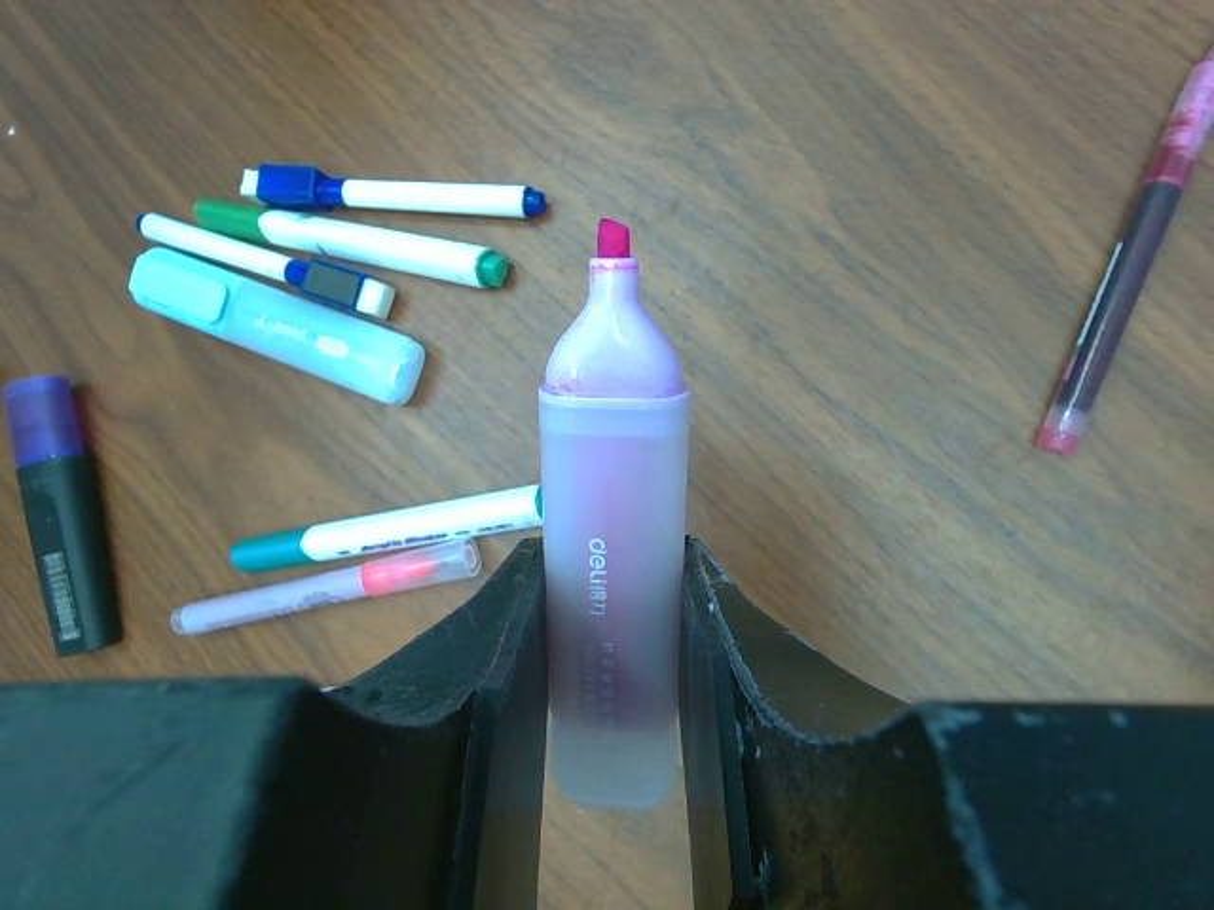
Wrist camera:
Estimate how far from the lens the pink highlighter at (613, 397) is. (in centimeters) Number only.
11
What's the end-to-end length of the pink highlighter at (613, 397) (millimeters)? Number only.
101
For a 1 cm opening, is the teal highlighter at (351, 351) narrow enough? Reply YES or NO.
NO
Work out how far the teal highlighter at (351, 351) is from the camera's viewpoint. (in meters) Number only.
0.25
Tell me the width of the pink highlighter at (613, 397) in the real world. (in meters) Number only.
0.02
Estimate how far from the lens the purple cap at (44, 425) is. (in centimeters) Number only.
28
